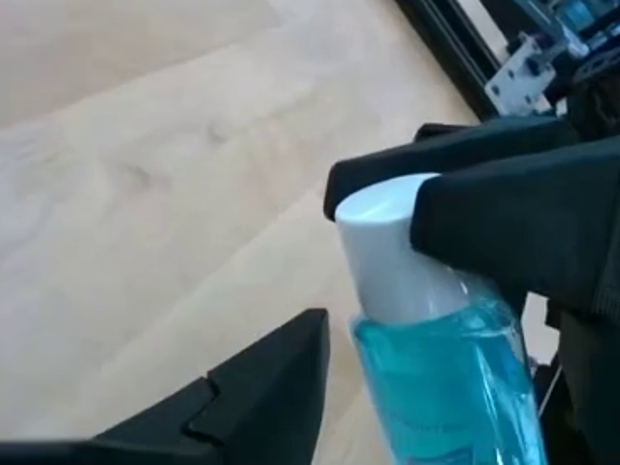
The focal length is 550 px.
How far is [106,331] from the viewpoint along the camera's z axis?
220 millimetres

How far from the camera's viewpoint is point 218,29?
321mm

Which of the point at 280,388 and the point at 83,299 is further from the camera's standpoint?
the point at 83,299

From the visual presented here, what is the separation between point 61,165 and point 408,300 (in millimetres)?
189

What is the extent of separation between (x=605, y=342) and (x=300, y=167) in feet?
0.811

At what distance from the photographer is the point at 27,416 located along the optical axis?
0.195 m

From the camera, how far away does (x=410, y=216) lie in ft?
0.292

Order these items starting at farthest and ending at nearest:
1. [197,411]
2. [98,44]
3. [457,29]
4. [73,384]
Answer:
1. [457,29]
2. [98,44]
3. [73,384]
4. [197,411]

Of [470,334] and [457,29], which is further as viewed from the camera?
[457,29]

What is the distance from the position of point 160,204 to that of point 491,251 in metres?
0.195

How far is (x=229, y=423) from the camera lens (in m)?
0.065

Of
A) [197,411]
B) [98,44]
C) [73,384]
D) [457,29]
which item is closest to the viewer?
[197,411]

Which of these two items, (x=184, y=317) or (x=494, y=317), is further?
(x=184, y=317)

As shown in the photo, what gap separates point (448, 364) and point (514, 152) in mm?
56

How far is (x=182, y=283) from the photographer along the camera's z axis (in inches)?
9.70

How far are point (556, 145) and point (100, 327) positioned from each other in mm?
175

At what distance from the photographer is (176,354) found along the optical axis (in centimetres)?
23.2

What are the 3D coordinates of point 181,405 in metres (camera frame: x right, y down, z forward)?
(-0.015, 0.021, 0.070)

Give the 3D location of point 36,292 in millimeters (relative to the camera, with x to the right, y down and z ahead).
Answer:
(-96, 21, 211)

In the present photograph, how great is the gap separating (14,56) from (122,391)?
0.470 feet

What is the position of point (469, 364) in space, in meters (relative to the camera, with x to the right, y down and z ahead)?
(0.027, 0.023, 0.090)

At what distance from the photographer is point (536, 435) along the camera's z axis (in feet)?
0.317

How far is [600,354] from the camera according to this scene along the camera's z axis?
0.084 metres
